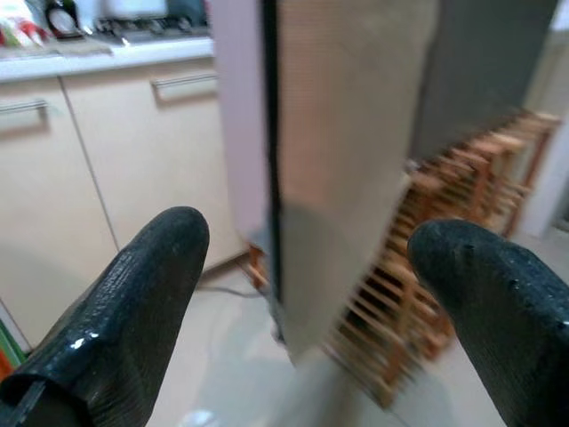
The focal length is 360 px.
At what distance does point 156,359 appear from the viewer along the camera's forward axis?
7.1 centimetres

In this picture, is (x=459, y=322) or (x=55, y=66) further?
(x=55, y=66)

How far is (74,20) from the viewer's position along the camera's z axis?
3.337 feet

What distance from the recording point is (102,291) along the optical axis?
6.3 centimetres

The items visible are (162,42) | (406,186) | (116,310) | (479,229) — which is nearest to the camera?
(116,310)

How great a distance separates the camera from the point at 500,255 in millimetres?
73

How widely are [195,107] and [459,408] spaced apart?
950 mm

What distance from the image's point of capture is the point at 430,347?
35.81 inches

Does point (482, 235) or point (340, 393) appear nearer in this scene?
point (482, 235)

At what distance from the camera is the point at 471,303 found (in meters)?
0.079

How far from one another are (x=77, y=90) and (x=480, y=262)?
0.866 meters

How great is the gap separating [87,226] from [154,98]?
348mm

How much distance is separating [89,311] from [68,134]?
0.853m

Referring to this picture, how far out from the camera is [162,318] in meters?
0.072

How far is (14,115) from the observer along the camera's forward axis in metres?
0.709

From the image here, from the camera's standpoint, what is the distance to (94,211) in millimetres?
867

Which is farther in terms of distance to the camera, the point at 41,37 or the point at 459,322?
the point at 41,37

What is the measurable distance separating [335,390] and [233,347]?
0.291 m

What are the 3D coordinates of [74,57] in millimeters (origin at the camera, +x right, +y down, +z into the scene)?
(-422, -303, 722)

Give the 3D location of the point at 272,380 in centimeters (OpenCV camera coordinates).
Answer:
(-2.9, 42.5, 88.7)

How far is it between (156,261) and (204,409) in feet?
2.965

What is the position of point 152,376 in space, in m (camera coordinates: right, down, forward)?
(-0.026, 0.033, 0.070)

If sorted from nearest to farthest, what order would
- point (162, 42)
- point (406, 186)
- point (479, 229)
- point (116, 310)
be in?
point (116, 310)
point (479, 229)
point (406, 186)
point (162, 42)
